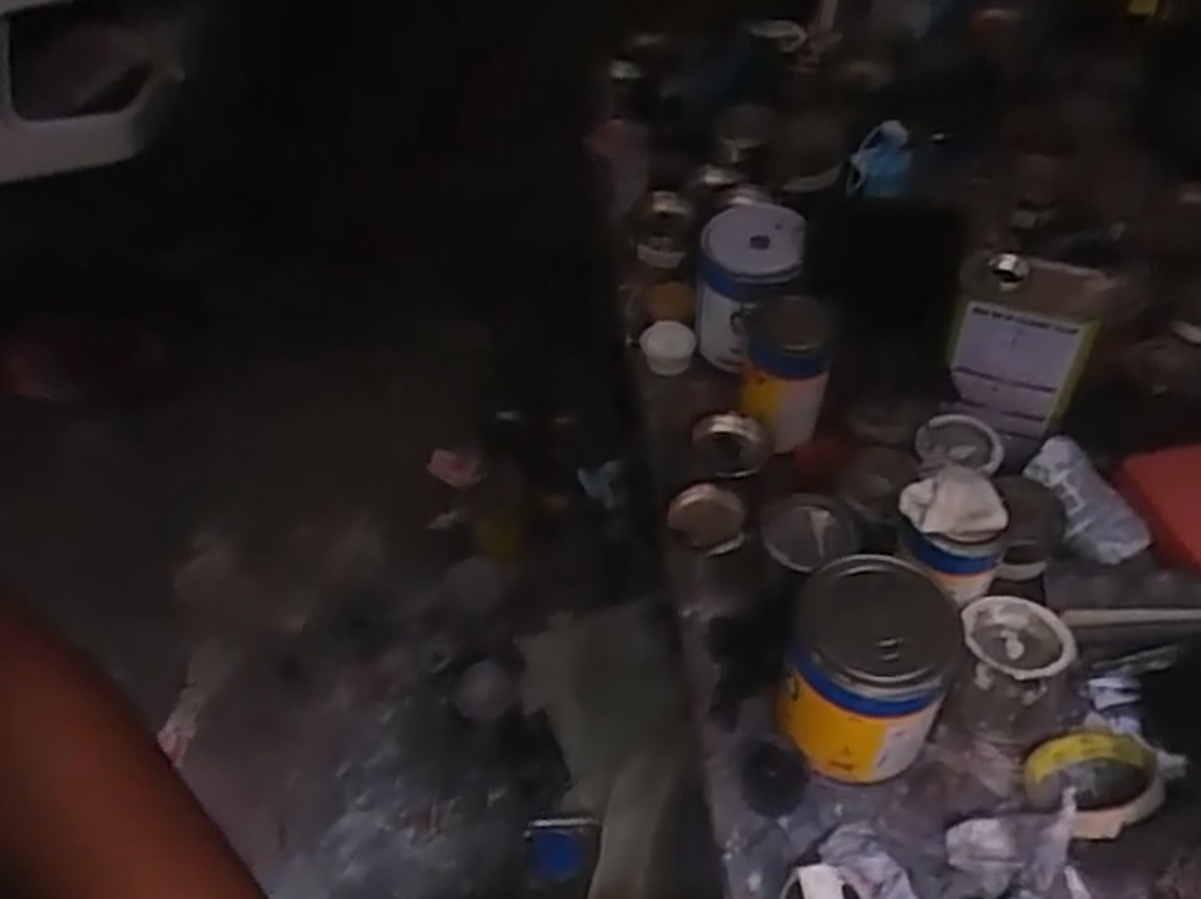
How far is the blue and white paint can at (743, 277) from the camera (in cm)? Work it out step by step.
Endpoints: (752, 203), (738, 372)
Real size ≈ 15.7 cm
Size in the image = √((752 - 738)² + (372 - 203)²) = 170 px
Focal length ≈ 1020 px
Distance = focal length × real size / size in the image = 1020 × 15.7 / 170 = 94.2 cm
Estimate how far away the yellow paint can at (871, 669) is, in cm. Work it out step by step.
Endpoints: (871, 554), (871, 783)
Real size ≈ 15.3 cm
Size in the image = 783 - 554 = 229 px
Distance = focal length × real size / size in the image = 1020 × 15.3 / 229 = 68.1 cm
